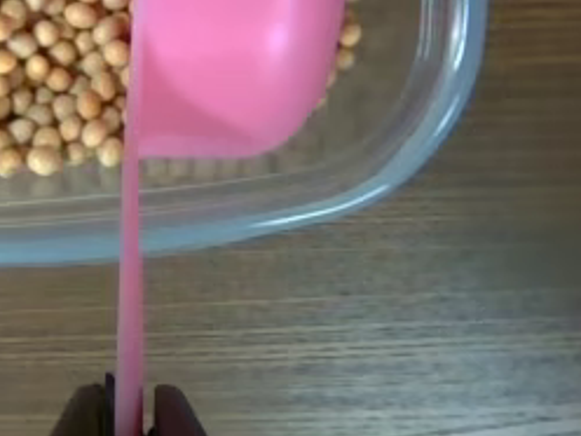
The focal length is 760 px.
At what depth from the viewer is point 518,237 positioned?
10.37 inches

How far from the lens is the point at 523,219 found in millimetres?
262

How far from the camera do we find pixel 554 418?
0.29 metres

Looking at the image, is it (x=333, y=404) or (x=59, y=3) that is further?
(x=333, y=404)

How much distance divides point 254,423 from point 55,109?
5.18 inches

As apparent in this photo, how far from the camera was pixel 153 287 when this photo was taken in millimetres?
230

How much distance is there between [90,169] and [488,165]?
0.14m

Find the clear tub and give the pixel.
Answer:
[418,125]

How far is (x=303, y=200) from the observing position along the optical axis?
0.532 ft

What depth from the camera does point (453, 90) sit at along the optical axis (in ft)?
0.53

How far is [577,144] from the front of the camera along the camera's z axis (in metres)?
0.26

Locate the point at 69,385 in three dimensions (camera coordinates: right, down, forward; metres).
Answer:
(-0.069, 0.052, 0.232)

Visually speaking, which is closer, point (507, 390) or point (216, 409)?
point (216, 409)

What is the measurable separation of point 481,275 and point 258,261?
74mm

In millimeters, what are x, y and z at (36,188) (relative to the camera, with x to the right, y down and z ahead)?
(-54, -6, 155)

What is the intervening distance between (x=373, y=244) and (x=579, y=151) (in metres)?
0.07

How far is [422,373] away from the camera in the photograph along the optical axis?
0.27 meters
